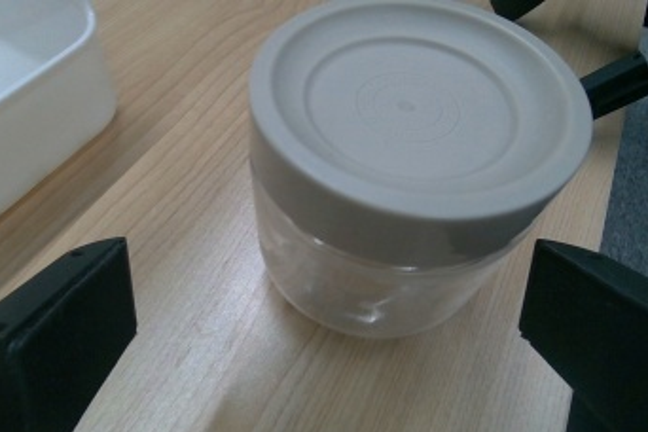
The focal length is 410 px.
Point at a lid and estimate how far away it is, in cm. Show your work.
Location: (423, 122)
Edge pixels: (256, 132), (590, 132)
Apparent span = 590 - 256 = 334 px
True span ≈ 7.4 cm
Depth = focal length × true span / apparent span = 410 × 7.4 / 334 = 9.1 cm
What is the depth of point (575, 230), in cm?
17.9
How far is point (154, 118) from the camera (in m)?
0.215
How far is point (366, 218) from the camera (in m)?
0.082
